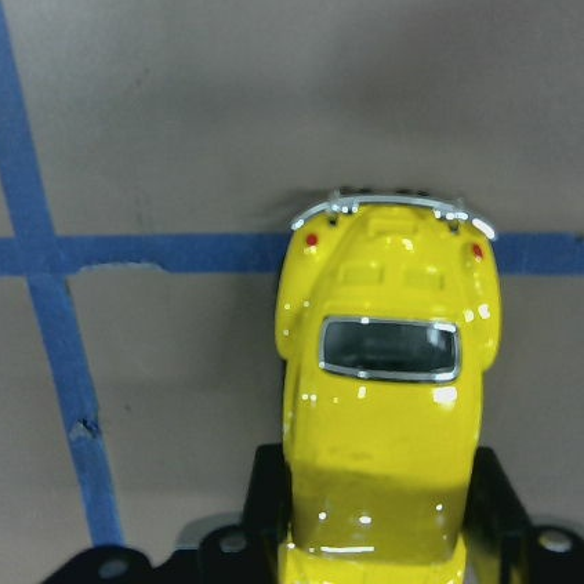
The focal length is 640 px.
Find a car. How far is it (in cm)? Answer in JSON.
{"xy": [388, 391], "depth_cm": 12.8}
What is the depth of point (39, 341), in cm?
16.6
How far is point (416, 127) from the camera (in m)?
0.14
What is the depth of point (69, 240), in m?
0.15
